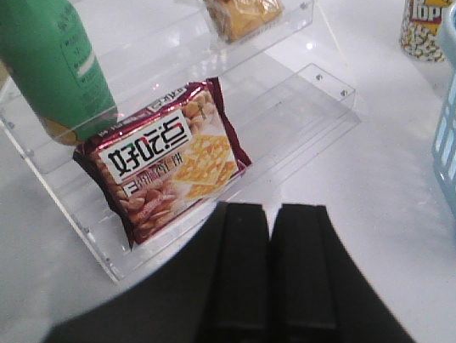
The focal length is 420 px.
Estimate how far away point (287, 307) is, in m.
0.075
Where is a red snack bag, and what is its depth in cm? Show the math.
Pixel: (172, 155)
Edge pixels: (105, 197), (225, 117)
Size in the image = sqrt((225 - 105)^2 + (197 - 117)^2) = 144 px
Physical size: about 13.5 cm
Distance from the camera = focal length * physical size / size in the image = 420 * 13.5 / 144 = 39.4 cm
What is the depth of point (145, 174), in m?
0.377
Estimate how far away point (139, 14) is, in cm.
71.8
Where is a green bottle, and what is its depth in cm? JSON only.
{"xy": [47, 57], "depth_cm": 31.3}
